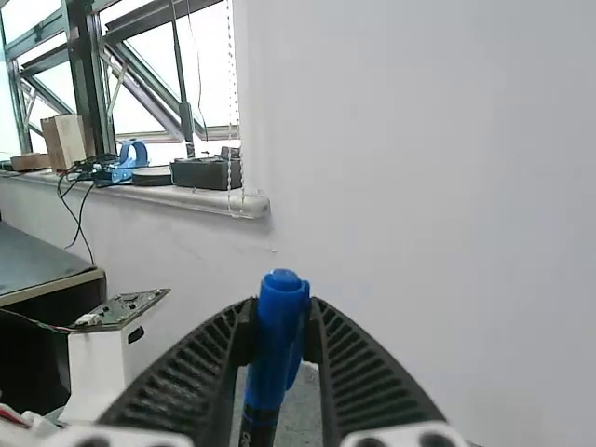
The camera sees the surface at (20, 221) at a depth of 181.2cm.
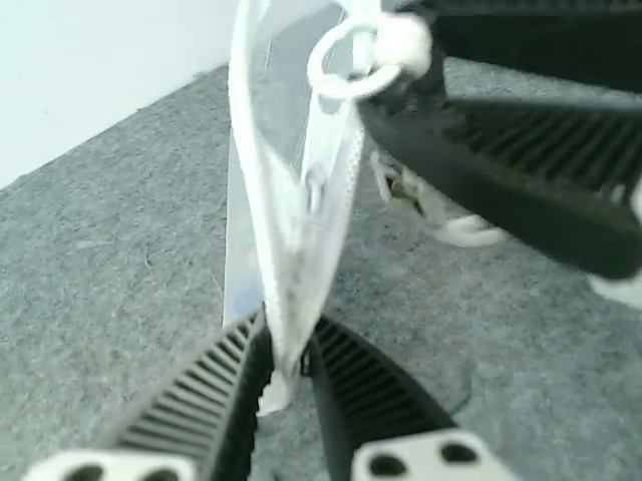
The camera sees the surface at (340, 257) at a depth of 27.3cm.
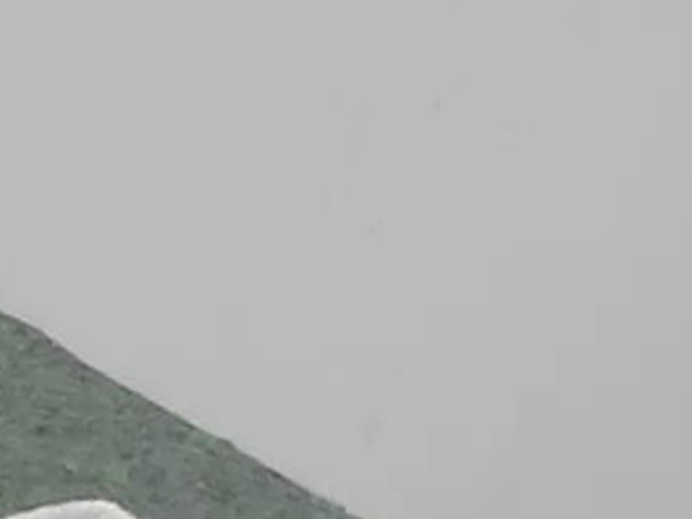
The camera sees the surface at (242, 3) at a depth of 45.8cm.
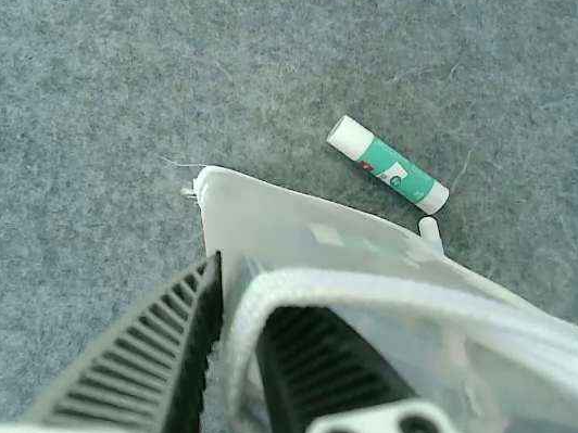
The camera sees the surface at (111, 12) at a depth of 26.7cm.
